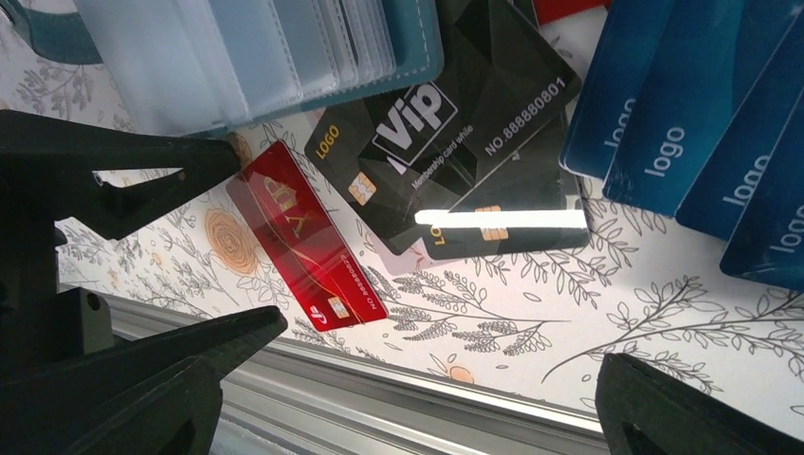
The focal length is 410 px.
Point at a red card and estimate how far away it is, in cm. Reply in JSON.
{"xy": [272, 193], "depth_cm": 17.7}
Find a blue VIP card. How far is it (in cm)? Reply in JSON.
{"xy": [721, 37], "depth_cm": 7.8}
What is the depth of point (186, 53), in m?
0.148
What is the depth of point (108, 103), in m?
0.217
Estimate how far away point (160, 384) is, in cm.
7.7
